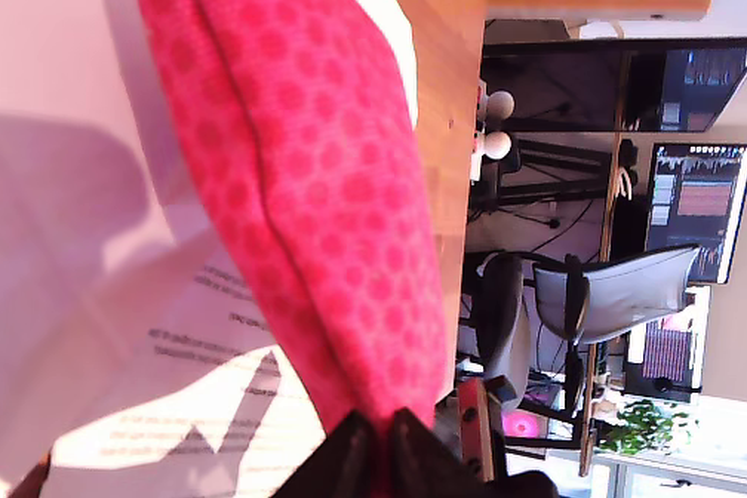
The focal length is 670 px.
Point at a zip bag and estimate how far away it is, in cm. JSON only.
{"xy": [304, 157], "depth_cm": 12.5}
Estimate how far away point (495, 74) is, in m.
2.786
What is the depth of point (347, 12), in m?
0.131
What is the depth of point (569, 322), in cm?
255.4
